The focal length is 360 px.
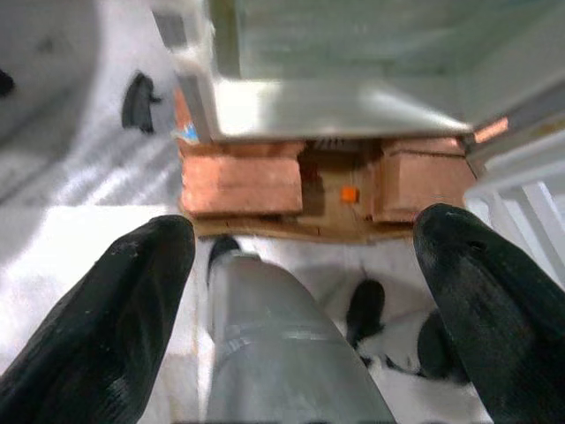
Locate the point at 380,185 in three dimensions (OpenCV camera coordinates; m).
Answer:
(0.173, -0.048, 0.642)

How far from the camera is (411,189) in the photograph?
582mm

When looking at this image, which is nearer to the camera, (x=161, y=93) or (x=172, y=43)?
(x=172, y=43)

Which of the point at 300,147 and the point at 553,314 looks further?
the point at 300,147

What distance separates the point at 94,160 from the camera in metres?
0.699

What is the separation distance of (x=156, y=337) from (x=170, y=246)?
2.0 cm

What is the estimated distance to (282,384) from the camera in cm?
13.9

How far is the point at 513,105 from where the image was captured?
463mm

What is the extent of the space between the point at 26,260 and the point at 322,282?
22.16 inches

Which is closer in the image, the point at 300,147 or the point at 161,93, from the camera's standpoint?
the point at 300,147

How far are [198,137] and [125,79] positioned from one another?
34.5 cm

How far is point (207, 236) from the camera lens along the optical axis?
2.280 feet

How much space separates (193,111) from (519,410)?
0.413 metres

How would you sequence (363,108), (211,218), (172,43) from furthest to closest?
(211,218) → (363,108) → (172,43)

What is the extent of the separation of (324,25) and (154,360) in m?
0.425

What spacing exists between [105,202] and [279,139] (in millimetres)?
387

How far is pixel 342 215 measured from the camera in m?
0.726

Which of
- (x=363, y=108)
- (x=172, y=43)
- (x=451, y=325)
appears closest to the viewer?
(x=451, y=325)

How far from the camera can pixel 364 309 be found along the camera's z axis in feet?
2.309

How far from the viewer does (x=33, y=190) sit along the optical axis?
0.679 meters

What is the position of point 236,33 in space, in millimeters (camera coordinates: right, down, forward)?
(-56, -208, 411)

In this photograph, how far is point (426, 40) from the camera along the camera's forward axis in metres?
0.462

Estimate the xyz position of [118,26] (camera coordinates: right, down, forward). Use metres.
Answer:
(-0.347, -0.390, 0.740)
